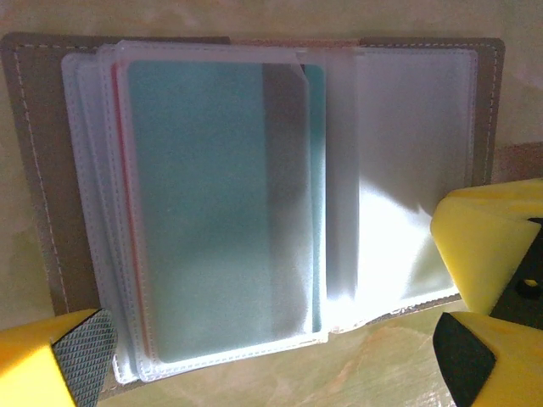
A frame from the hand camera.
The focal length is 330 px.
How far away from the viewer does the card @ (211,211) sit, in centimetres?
10 centimetres

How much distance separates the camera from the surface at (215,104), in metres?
0.09 metres

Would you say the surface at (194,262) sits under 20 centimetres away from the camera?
Yes

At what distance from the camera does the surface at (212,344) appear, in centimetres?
10 centimetres

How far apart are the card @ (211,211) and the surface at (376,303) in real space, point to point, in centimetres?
7 centimetres

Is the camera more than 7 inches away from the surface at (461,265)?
No

